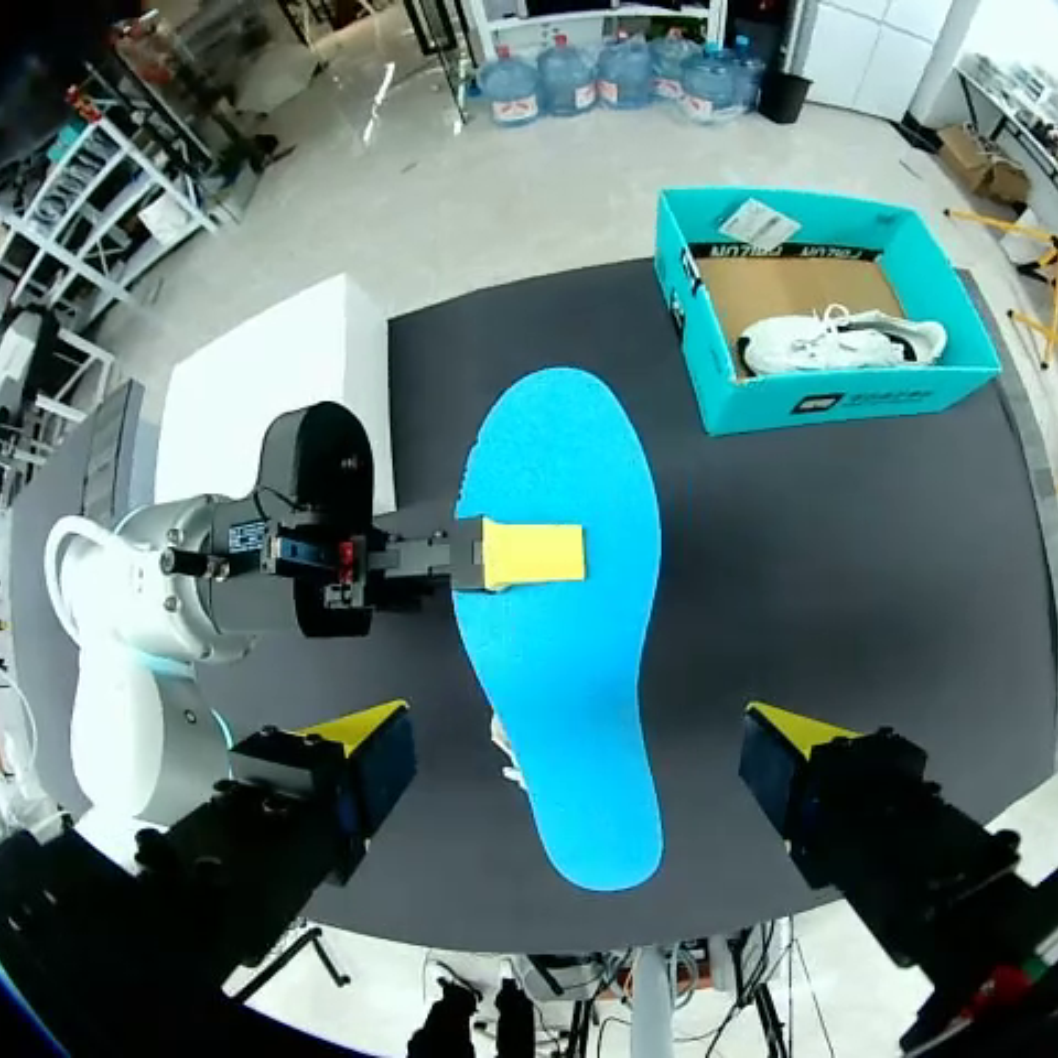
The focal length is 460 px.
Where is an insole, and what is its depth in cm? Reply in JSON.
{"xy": [558, 457], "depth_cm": 19.5}
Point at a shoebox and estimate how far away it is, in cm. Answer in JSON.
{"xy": [803, 252], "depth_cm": 54.7}
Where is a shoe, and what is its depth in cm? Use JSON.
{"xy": [834, 340], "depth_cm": 45.3}
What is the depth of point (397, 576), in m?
0.171
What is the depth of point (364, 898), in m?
0.517
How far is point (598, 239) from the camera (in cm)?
146.3
